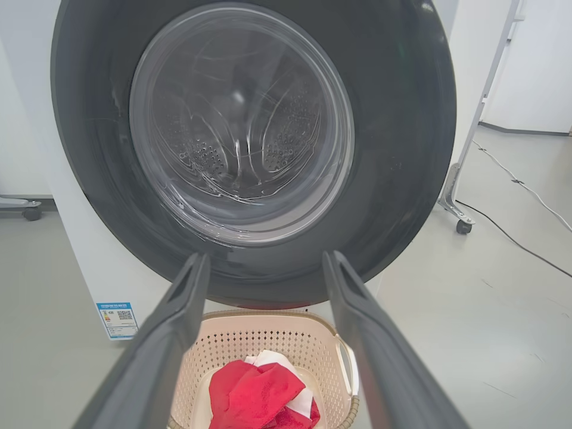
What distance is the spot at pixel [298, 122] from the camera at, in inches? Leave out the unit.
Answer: 17.2
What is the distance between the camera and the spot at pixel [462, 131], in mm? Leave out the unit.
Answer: 1094
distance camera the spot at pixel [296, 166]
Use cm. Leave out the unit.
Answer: 46.9
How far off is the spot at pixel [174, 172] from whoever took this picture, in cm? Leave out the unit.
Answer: 43.5
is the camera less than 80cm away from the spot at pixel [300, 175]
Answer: yes
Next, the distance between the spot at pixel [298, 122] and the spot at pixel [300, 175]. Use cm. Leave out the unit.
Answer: 8.1
